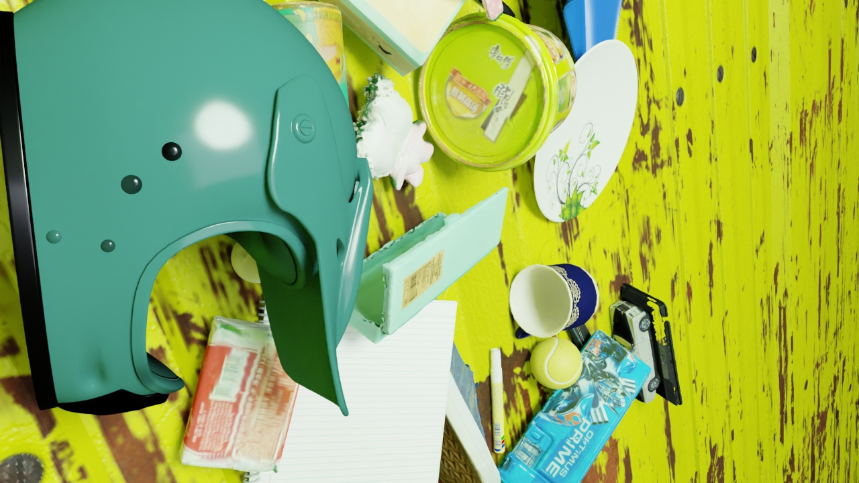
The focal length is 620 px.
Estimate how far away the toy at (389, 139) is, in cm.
57.1
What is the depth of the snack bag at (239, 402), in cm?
48.6
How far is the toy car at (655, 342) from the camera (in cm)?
93.7
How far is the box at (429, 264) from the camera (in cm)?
54.7
